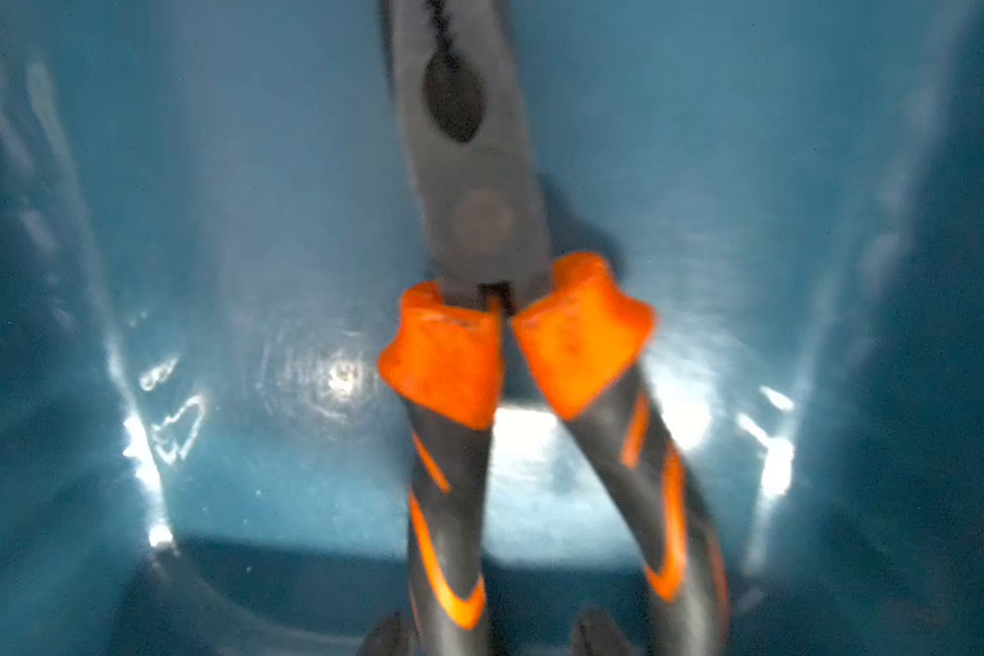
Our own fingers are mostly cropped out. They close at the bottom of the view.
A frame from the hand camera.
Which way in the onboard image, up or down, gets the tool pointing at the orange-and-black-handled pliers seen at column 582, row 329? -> up
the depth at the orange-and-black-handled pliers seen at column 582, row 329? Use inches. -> 3.1in
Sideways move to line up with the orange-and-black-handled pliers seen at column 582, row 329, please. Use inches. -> right: 0.6in
